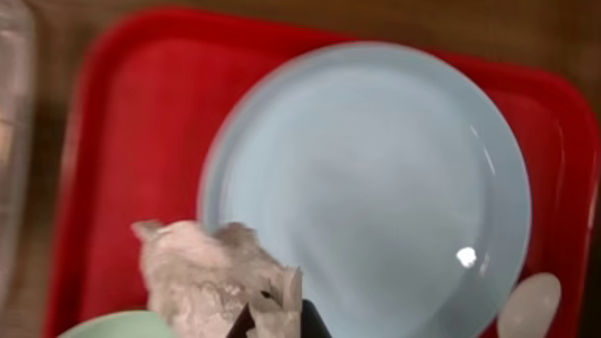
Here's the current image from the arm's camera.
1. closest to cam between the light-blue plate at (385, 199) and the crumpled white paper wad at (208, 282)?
The crumpled white paper wad
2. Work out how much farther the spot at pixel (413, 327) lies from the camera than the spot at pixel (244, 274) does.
20.8 cm
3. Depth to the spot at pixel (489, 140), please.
29.1 cm
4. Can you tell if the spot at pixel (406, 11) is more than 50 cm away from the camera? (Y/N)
N
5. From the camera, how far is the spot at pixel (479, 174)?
29.8 cm
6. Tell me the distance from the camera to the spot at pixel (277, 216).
28.8 cm
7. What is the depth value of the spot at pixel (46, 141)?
27.3 cm
